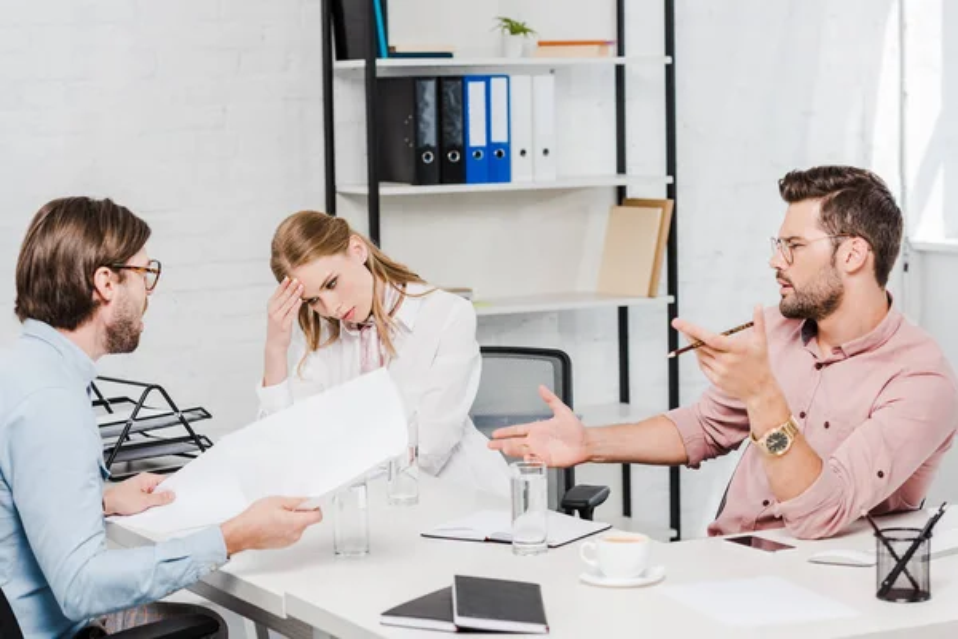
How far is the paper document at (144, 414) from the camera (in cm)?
303.5
